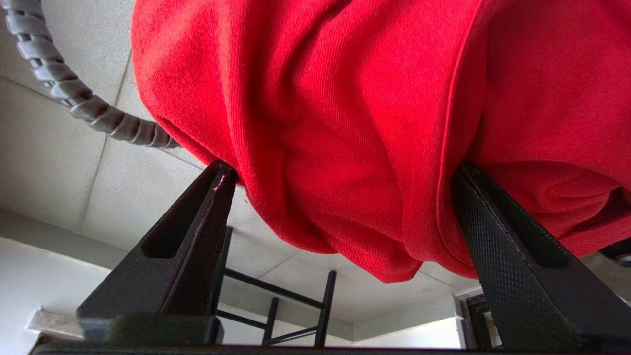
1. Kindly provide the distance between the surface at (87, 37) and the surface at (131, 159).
292 mm
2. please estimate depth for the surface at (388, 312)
1240 mm
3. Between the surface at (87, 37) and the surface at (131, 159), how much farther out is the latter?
217 mm
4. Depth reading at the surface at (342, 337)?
1354 mm
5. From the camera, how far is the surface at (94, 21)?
519 mm
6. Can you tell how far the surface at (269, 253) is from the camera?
1048 mm
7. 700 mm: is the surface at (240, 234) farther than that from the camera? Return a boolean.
True
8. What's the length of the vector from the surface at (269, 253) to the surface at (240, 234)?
130 mm
